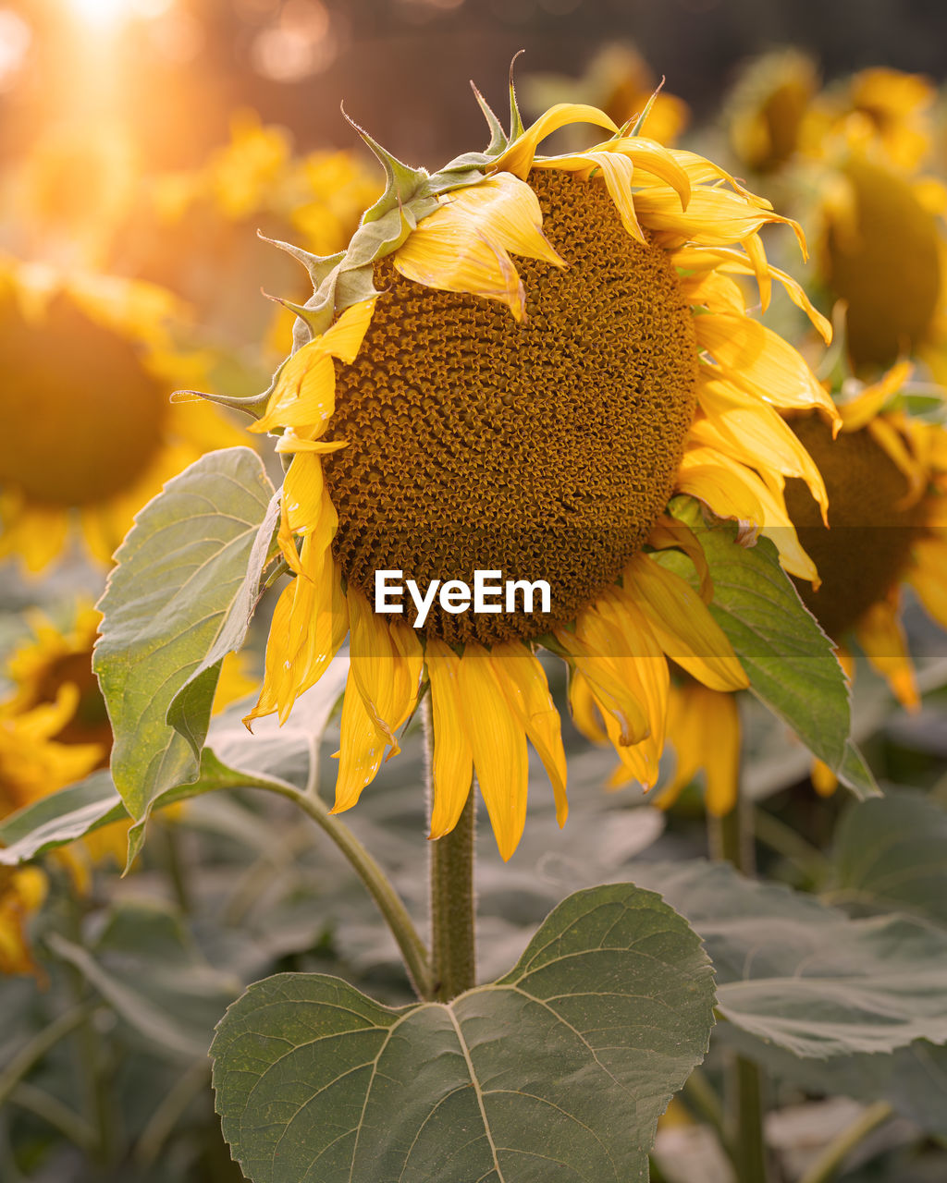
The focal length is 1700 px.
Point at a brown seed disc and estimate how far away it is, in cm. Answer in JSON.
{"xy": [518, 420], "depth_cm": 56.3}
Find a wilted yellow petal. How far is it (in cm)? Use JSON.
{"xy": [495, 748], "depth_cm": 59.6}
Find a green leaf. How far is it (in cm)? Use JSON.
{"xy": [178, 617], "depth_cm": 56.1}
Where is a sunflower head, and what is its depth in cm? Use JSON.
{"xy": [528, 450], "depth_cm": 56.9}
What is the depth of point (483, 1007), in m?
0.591
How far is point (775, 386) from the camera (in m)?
0.627
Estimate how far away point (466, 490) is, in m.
0.562
